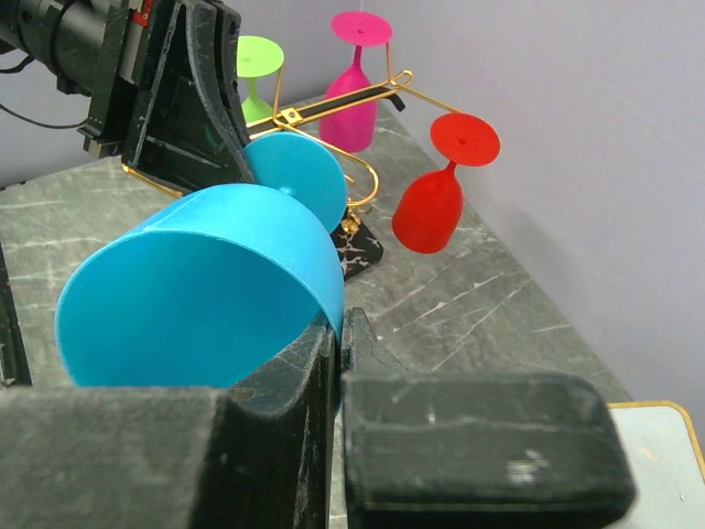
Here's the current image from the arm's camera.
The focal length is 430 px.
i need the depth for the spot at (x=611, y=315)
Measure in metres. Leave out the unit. 0.596
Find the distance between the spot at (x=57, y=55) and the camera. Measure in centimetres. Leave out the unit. 23.3
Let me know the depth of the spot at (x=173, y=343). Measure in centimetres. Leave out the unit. 16.0
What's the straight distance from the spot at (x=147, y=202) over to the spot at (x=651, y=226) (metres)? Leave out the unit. 0.718
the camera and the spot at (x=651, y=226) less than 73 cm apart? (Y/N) Y.
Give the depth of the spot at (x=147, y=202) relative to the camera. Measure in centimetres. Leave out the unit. 70.3
